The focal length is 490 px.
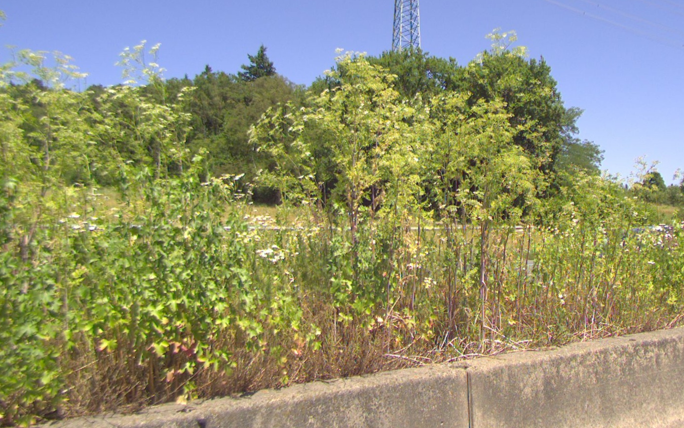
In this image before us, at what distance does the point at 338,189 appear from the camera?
278cm

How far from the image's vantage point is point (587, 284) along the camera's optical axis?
3559mm

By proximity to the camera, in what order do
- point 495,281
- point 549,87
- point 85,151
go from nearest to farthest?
point 549,87 < point 85,151 < point 495,281

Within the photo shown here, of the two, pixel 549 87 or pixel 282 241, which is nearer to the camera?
pixel 549 87

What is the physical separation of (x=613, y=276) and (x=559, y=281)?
3.90ft

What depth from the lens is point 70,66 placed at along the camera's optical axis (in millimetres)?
2234

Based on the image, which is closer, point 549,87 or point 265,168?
point 549,87

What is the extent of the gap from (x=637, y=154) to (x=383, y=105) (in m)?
1.94

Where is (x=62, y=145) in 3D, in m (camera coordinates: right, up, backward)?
(-1.22, 0.29, -2.29)

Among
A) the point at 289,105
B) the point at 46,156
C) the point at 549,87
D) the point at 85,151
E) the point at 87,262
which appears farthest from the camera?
the point at 85,151

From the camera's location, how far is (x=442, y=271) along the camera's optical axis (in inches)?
114

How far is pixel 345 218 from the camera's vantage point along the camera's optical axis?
2571 mm

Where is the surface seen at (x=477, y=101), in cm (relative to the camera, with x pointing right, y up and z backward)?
(77, 61, -271)

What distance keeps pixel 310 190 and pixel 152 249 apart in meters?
0.96

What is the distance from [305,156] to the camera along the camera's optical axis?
10.7ft

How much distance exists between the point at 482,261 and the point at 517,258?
2.43ft

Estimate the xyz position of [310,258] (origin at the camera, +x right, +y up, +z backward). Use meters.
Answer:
(-0.17, -0.24, -2.80)

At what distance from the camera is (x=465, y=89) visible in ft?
8.95

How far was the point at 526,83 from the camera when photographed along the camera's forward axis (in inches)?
106

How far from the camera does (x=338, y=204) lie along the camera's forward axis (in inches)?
98.1

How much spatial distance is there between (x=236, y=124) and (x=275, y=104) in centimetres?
6112

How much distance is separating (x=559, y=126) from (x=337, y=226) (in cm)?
7378

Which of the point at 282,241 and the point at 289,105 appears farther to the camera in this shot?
the point at 282,241
